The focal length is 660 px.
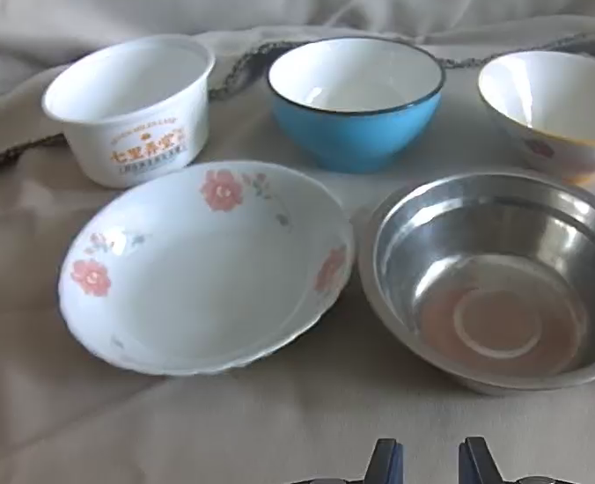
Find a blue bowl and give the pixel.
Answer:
(355, 106)

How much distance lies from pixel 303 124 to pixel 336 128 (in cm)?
2.7

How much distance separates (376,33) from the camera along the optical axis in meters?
0.724

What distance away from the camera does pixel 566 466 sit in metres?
0.314

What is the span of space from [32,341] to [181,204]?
143 mm

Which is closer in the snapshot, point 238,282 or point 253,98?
point 238,282

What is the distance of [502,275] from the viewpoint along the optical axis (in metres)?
0.410

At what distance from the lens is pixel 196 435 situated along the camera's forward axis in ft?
1.160

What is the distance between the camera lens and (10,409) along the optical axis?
1.254 feet

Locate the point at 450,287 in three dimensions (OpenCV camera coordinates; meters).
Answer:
(0.096, 0.028, 0.409)

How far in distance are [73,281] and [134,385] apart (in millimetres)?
78

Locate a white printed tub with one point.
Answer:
(129, 108)

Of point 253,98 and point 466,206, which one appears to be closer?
point 466,206

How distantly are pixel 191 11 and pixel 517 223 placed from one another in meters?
0.448

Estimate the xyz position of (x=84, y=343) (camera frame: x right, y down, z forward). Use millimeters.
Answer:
(-122, 55, 360)

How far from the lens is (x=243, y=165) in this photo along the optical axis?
46.6cm

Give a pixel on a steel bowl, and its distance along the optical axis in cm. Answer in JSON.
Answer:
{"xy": [510, 282], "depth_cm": 40.6}

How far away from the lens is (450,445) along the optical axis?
33.3 cm

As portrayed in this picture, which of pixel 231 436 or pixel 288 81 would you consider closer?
pixel 231 436

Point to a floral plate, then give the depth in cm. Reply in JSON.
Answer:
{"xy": [205, 268], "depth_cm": 44.1}

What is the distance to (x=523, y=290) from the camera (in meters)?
0.400
